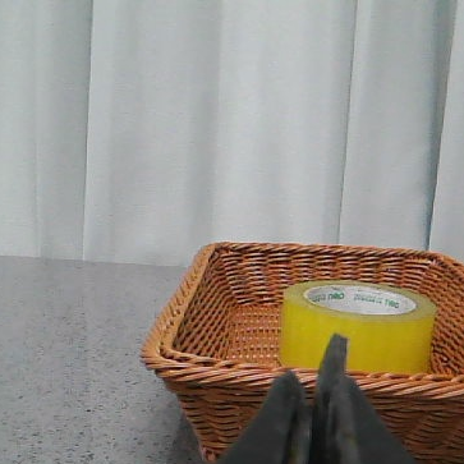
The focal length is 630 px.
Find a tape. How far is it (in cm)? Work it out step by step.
Location: (386, 320)
Endpoints: (281, 321), (433, 330)
Span in the image = √((433 - 281)² + (330 - 321)²) = 152 px
Real span ≈ 10.5 cm
Distance from the camera = focal length · real span / span in the image = 630 · 10.5 / 152 = 43.5 cm
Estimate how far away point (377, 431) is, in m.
0.095
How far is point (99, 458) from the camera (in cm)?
33.9
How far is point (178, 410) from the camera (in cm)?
40.0
